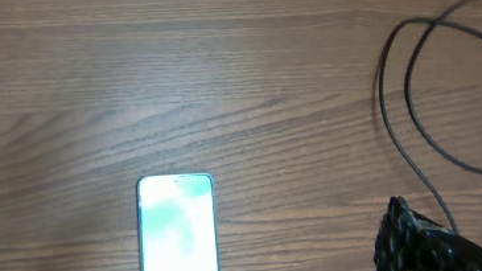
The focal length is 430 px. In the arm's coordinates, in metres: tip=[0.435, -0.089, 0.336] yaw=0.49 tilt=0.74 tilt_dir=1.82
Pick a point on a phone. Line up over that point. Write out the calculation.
Phone: at (177, 230)
Going straight down, the gripper lands at: (102, 196)
Error right in the picture ≈ 0.075 m
Error up in the picture ≈ -0.032 m
Picture right, in the arm's axes = (cos(yaw), sin(yaw)) = (cos(0.49), sin(0.49)) = (0.882, 0.471)
Picture up, in the arm's axes = (-sin(yaw), cos(yaw)) = (-0.471, 0.882)
Move = error right × picture right + error up × picture up = 0.075 × (0.882, 0.471) + (-0.032) × (-0.471, 0.882) = (0.081, 0.007) m
Target = tip + move = (0.435, -0.089) + (0.081, 0.007) = (0.516, -0.082) m
Length of the move = √(0.081² + 0.007²) = 0.081 m
Lined up before the move (within 0.02 m)? 0.081 ≥ 0.02, so no
